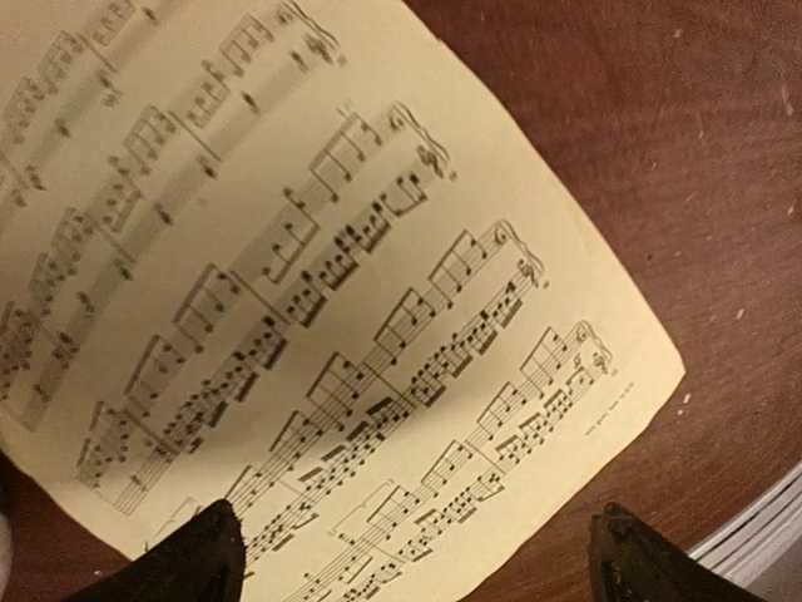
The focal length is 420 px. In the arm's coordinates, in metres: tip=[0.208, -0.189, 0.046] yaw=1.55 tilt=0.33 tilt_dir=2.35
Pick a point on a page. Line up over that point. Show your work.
Page: pixel (307, 294)
Going straight down, the gripper lands at: (386, 451)
Gap right in the image: about -0.022 m
Gap up in the image: about 0.053 m
Image right, in the arm's axes = (cos(yaw), sin(yaw)) = (cos(1.55), sin(1.55)) = (0.021, 1.000)
Image up, in the arm's axes = (-sin(yaw), cos(yaw)) = (-1.000, 0.021)
Move = gap right * image right + gap up * image up = -0.022 * (0.021, 1.000) + 0.053 * (-1.000, 0.021) = (-0.053, -0.021) m
New position = tip + move = (0.208, -0.189) + (-0.053, -0.021) = (0.155, -0.210) m
Length of the move = sqrt((-0.053)^2 + (-0.021)^2) = 0.057 m
Lined up already (within 0.02 m)? 0.057 >= 0.02, so no
